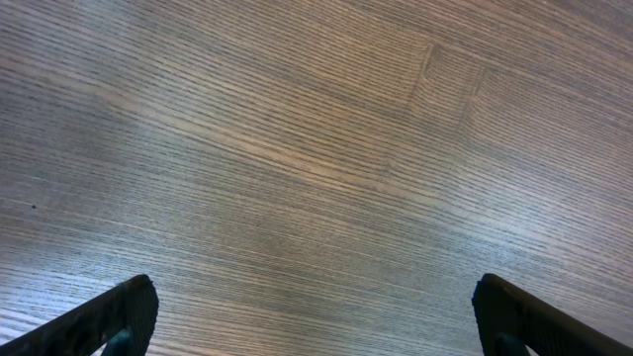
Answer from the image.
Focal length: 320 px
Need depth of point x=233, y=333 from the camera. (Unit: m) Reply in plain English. The depth at point x=233, y=333 is 0.196 metres.
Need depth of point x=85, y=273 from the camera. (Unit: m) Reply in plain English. The depth at point x=85, y=273 is 0.178 metres.
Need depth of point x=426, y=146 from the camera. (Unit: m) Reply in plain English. The depth at point x=426, y=146 is 0.199 metres.
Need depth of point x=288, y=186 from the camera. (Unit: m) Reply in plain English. The depth at point x=288, y=186 is 0.189 metres.
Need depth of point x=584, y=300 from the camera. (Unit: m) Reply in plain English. The depth at point x=584, y=300 is 0.233 metres.
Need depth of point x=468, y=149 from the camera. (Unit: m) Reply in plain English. The depth at point x=468, y=149 is 0.203 metres.
